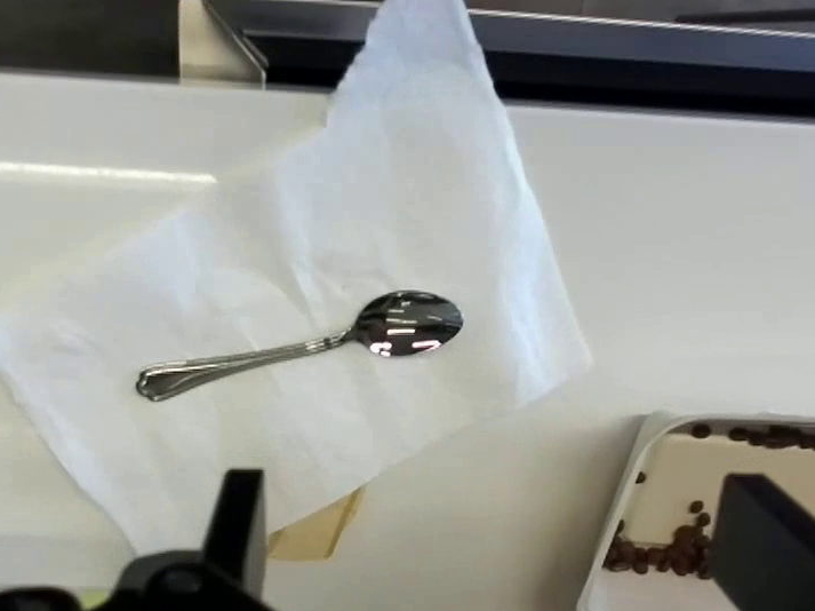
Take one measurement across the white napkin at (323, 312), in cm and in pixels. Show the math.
Real size ≈ 28.4 cm
Endpoints: (90, 496), (519, 158)
Apparent size = √((519 - 90)² + (496 - 158)²) = 546 px
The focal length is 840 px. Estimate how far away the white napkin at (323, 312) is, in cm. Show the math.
Depth = focal length · real size / apparent size = 840 · 28.4 / 546 = 43.7 cm
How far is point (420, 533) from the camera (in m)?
0.489
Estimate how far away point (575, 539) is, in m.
0.501
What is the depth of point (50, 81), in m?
0.375
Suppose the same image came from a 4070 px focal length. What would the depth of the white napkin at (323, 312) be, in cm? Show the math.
Depth = focal length · real size / apparent size = 4070 · 28.4 / 546 = 211.7 cm
